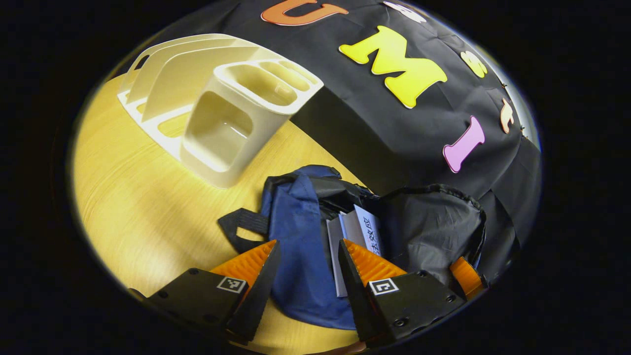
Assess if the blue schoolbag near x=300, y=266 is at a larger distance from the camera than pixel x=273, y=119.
Yep

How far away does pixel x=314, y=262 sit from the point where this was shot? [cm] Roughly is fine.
Roughly 17 centimeters.

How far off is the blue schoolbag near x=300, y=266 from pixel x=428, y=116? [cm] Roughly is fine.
Roughly 63 centimeters.

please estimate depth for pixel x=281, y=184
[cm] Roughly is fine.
Estimated at 22 centimeters.

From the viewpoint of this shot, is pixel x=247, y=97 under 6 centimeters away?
Nope

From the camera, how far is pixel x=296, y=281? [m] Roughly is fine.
Looks like 0.14 meters.

